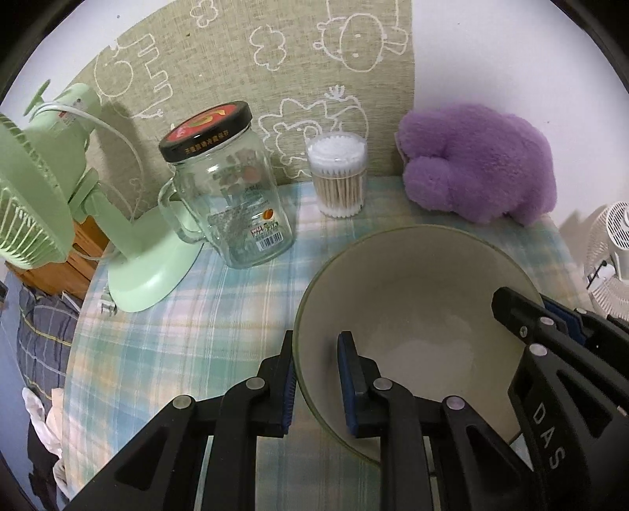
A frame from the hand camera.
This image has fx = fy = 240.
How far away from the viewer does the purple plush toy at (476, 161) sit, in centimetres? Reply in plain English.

Along the camera's viewing axis, the purple plush toy at (476, 161) is 17.8 cm out.

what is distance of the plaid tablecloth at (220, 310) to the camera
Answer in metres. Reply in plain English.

The camera is separated from the plaid tablecloth at (220, 310) by 0.209 m.

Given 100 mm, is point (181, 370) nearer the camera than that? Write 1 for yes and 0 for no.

0

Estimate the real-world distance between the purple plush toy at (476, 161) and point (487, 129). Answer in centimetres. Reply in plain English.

A string stretched from the purple plush toy at (476, 161) to point (487, 129) would measure 3.9 cm.

